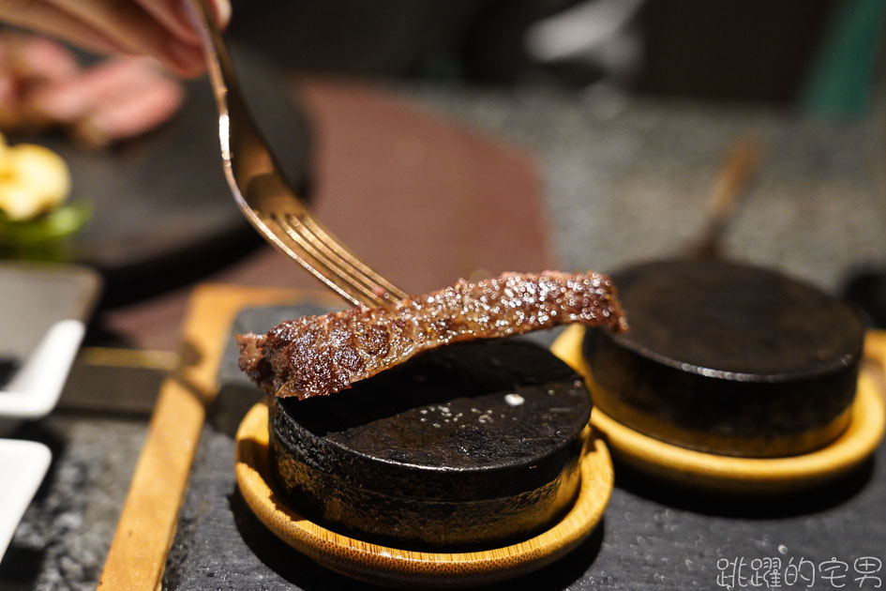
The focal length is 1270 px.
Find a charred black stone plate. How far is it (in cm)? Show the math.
Position in the image: (438, 447)
Opposite edges: (277, 473), (587, 422)
Size in the image = √((587 − 277)² + (473 − 422)²) = 314 px
Physical size ≈ 7.8 cm
Depth = focal length × physical size / size in the image = 1270 × 7.8 / 314 = 31.5 cm
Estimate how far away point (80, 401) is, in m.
0.403
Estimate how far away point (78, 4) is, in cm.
38.9
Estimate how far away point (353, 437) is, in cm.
31.1
